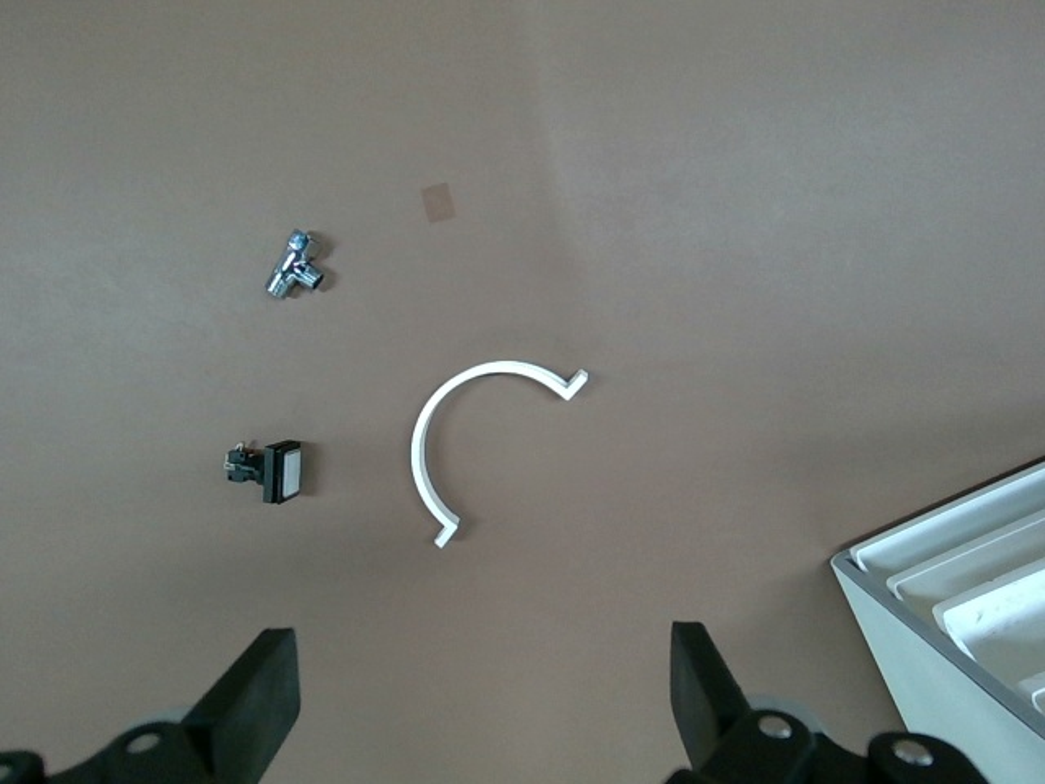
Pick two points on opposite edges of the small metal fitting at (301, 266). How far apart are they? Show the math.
True size ≈ 5.1 cm
Edge pixels: (288, 293), (314, 241)
Size in the image = sqrt((314 - 288)^2 + (293 - 241)^2) = 58 px
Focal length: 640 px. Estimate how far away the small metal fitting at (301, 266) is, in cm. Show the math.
Distance = focal length * true size / size in the image = 640 * 5.1 / 58 = 56.3 cm
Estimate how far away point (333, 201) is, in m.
0.537
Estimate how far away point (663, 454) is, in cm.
56.5
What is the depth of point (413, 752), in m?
0.605
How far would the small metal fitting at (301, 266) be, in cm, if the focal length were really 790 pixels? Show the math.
Distance = focal length * true size / size in the image = 790 * 5.1 / 58 = 69.5 cm
